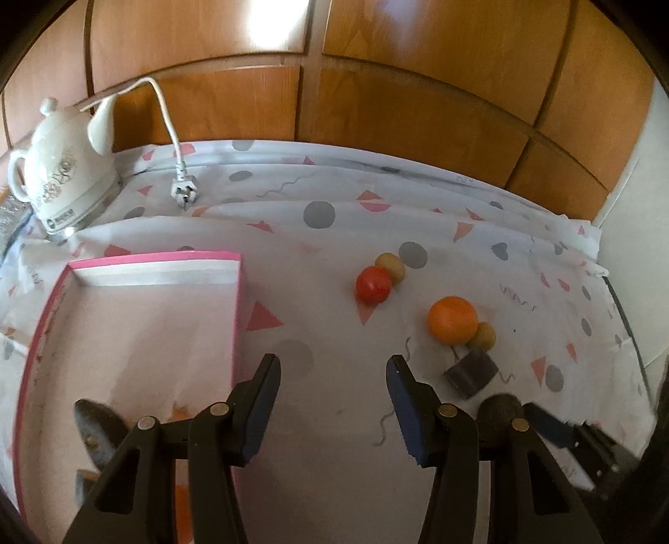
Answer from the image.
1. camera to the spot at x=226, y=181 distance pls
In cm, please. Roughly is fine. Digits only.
28
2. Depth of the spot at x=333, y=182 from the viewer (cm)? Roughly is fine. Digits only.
29
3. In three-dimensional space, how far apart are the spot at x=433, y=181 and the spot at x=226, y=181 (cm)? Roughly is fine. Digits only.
29
